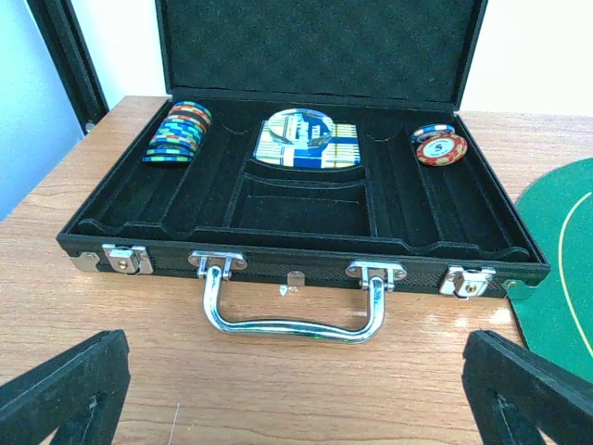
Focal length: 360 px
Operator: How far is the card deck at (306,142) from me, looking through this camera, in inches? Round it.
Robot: About 12 in.
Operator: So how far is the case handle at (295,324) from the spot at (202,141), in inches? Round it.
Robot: About 8 in.
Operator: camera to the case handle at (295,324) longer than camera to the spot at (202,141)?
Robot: No.
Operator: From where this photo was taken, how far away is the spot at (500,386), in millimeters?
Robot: About 77 mm.
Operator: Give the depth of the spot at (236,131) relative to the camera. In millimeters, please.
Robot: About 350 mm.
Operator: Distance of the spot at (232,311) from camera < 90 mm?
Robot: No.
